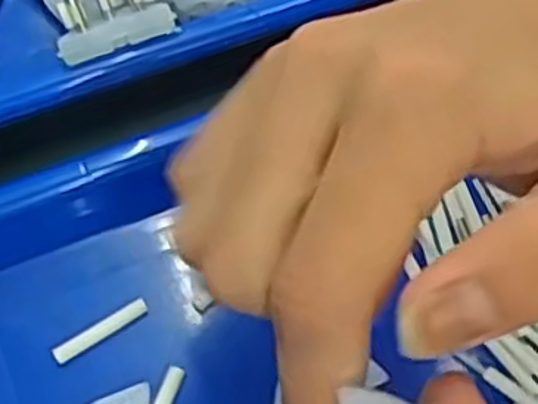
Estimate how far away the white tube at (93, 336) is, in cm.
30.3
